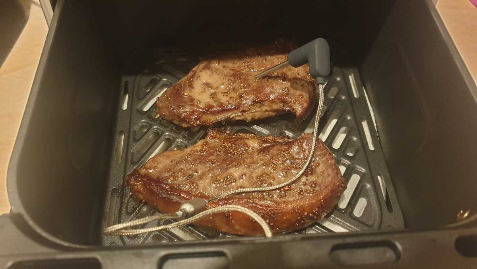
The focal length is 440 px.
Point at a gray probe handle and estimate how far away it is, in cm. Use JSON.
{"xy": [313, 58], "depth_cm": 31.2}
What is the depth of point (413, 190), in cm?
31.4
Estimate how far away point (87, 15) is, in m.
0.332
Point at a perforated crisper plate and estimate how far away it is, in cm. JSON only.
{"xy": [333, 129], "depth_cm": 35.9}
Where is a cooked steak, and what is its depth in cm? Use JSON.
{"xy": [238, 173], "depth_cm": 31.0}
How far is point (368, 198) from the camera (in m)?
0.327
